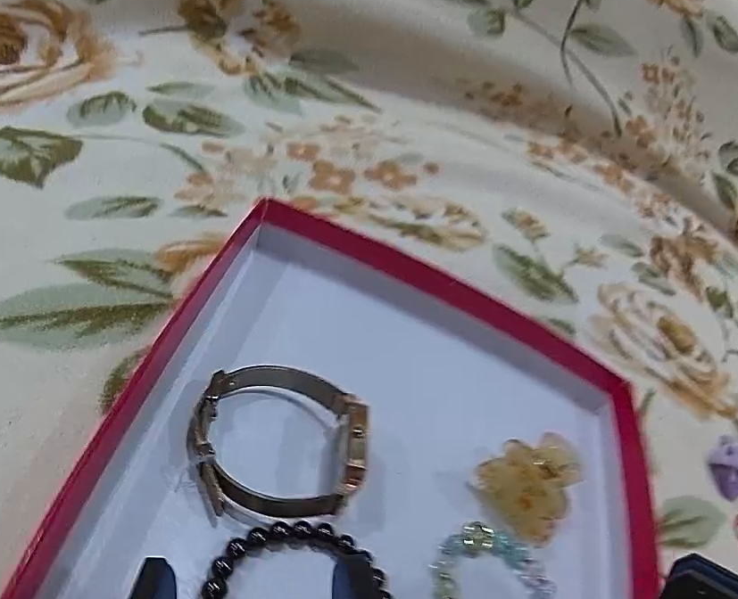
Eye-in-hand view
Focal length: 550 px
[INFO] the red box at (103,438) distance from the watch at (357,447): 80 millimetres
[INFO] the red box at (103,438)-the spot at pixel (369,452) closer to camera: The red box at (103,438)
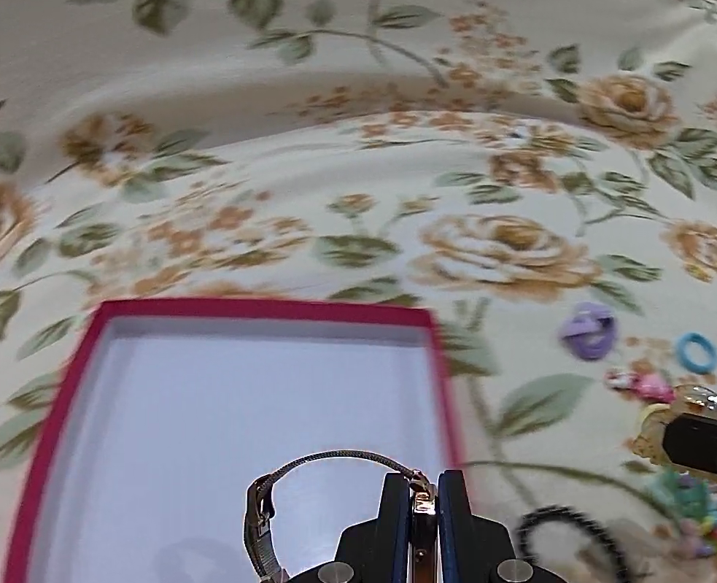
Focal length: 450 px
[INFO] the spot at pixel (607,442) distance from the red box at (50,448): 311 millimetres
[INFO] the red box at (50,448)-the watch at (421,550) closer to camera: The watch
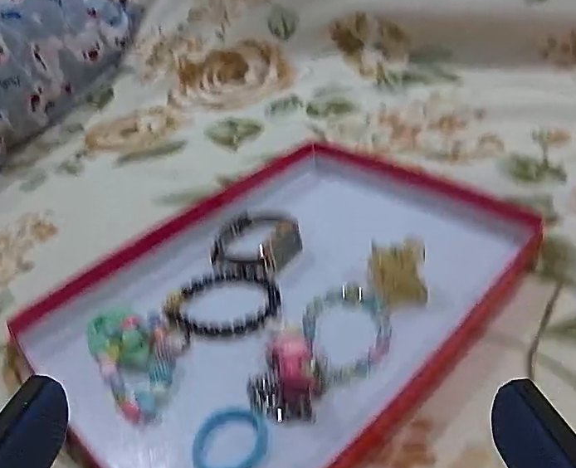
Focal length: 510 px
[INFO] the spot at pixel (537,245) distance from the bed at (514,12): 343 millimetres
[INFO] the spot at pixel (420,320)-the bed at (514,12) closer to camera: The spot at pixel (420,320)
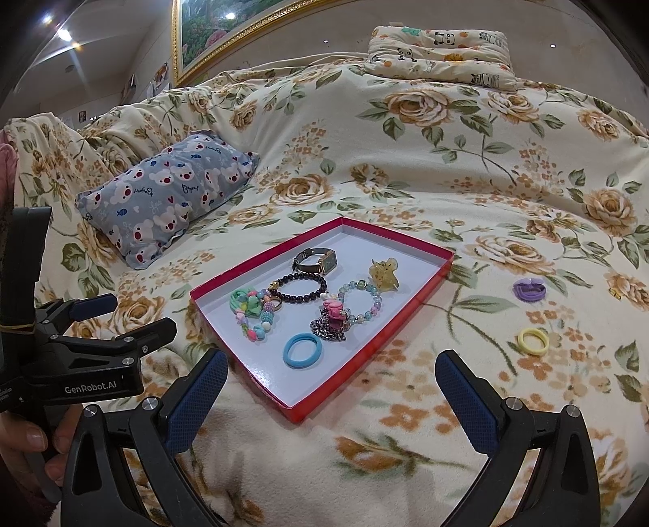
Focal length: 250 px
[INFO] the white floor at (446,322) distance from the spot at pixel (511,152): 504 millimetres
[INFO] the white floor at (446,322)-the grey bear-print pillow at (170,195) closer to camera: The white floor
